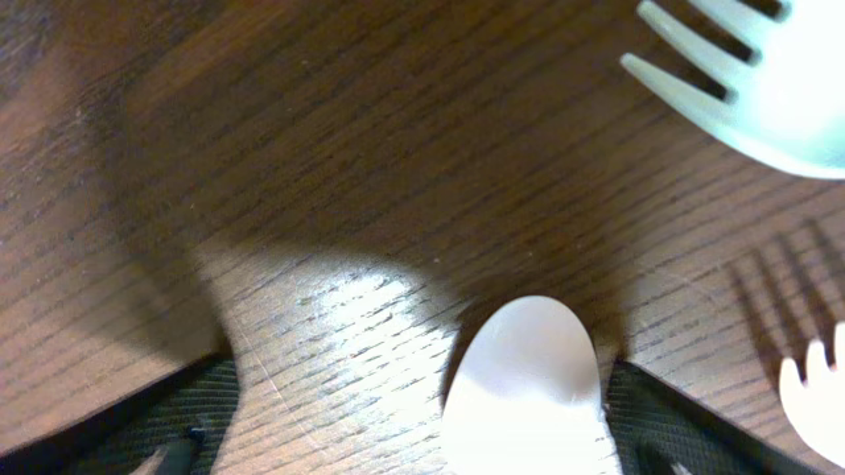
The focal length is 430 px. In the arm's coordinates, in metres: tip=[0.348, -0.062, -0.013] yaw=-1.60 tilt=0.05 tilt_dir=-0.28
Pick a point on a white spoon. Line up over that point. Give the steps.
White spoon: at (523, 417)
Going straight down, the gripper lands at: (417, 387)
Error right in the picture: about 0.024 m
Error up in the picture: about -0.008 m
Picture right, in the arm's axes = (cos(yaw), sin(yaw)) = (cos(-1.60), sin(-1.60)) = (-0.029, -1.000)
Picture up, in the arm's axes = (-sin(yaw), cos(yaw)) = (1.000, -0.029)
Move = error right * picture right + error up * picture up = 0.024 * (-0.029, -1.000) + (-0.008) * (1.000, -0.029) = (-0.009, -0.024) m
Target = tip + move = (0.348, -0.062) + (-0.009, -0.024) = (0.339, -0.086) m
Length of the move = sqrt((-0.009)^2 + (-0.024)^2) = 0.026 m
Lined up to begin with (within 0.02 m)? 0.026 >= 0.02, so no
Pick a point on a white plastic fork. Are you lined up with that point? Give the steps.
White plastic fork: at (779, 116)
Going straight down, the gripper lands at: (417, 387)
Error right in the picture: about 0.056 m
Error up in the picture: about 0.061 m
Picture right, in the arm's axes = (cos(yaw), sin(yaw)) = (cos(-1.60), sin(-1.60)) = (-0.029, -1.000)
Picture up, in the arm's axes = (-sin(yaw), cos(yaw)) = (1.000, -0.029)
Move = error right * picture right + error up * picture up = 0.056 * (-0.029, -1.000) + 0.061 * (1.000, -0.029) = (0.059, -0.058) m
Target = tip + move = (0.348, -0.062) + (0.059, -0.058) = (0.407, -0.120) m
Length of the move = sqrt(0.059^2 + (-0.058)^2) = 0.083 m
Lined up (within 0.02 m)? 0.083 >= 0.02, so no
